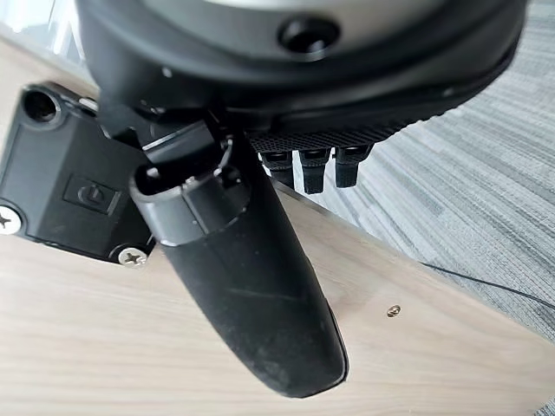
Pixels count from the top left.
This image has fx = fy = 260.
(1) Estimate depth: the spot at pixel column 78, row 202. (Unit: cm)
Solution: Approximately 7.4 centimetres.
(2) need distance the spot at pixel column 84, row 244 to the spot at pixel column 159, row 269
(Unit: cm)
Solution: Approximately 2.8 centimetres.
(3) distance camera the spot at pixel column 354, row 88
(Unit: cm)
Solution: Approximately 4.9 centimetres.
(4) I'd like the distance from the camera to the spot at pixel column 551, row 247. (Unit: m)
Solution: Approximately 0.580 metres.
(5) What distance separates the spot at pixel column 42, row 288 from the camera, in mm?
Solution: Approximately 94 millimetres.
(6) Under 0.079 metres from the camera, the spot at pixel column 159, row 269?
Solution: No.
